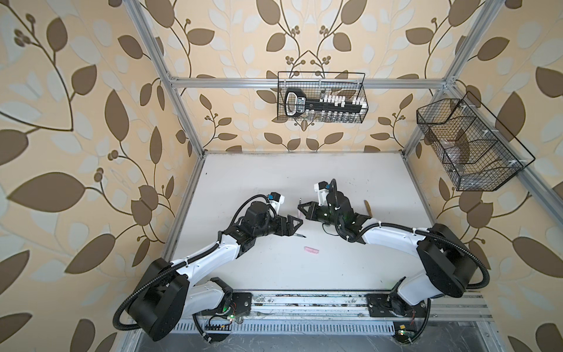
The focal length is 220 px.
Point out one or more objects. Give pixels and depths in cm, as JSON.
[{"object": "pink pen cap", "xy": [309, 249], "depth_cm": 87.6}]
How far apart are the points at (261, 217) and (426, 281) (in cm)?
45.2
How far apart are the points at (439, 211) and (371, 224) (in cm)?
60.2
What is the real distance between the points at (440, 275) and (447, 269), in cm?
2.1
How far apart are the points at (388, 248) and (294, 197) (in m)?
0.385
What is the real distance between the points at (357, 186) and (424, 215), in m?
0.319
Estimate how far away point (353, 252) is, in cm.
86.4
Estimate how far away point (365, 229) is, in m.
0.601
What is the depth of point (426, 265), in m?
0.456
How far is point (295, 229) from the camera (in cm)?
74.8
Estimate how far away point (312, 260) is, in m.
0.860
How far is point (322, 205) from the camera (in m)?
0.788
